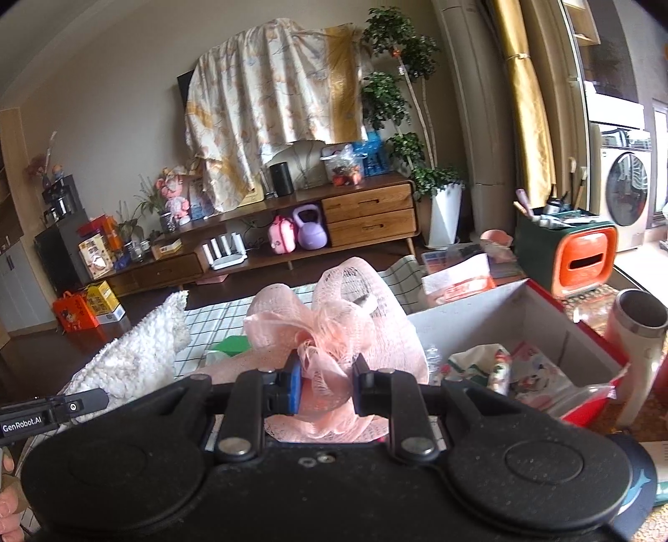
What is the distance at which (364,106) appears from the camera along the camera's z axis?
59.27 inches

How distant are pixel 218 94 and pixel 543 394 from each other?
78.01 inches

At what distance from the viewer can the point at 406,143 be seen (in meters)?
1.560

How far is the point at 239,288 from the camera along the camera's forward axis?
6.203ft

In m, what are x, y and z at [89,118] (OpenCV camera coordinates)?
(-1.835, -1.272, 1.593)

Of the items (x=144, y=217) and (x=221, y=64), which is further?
(x=144, y=217)

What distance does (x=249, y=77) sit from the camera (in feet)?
4.792

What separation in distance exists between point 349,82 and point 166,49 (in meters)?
1.273

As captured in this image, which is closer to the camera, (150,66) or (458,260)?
(458,260)

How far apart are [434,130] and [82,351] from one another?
2.689 metres

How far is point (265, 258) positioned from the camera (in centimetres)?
183.6

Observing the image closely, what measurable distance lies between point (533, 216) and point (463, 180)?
4.523ft

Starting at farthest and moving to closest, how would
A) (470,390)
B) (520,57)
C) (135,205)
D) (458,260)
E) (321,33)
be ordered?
(135,205) > (321,33) > (520,57) > (458,260) > (470,390)

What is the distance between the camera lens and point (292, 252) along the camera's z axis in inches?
70.76

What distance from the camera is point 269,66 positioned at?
1.434 metres

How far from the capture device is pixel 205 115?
61.48 inches

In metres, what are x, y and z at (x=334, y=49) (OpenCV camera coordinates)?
(0.034, -1.351, 1.416)

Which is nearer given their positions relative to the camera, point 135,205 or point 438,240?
point 438,240

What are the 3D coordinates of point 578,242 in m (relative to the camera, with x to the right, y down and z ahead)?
(0.407, -0.067, 0.382)

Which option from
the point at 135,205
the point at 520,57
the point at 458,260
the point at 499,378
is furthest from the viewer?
the point at 135,205

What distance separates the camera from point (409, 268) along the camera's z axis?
0.642 metres

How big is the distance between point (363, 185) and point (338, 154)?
220 millimetres

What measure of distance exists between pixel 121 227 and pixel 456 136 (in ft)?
7.892
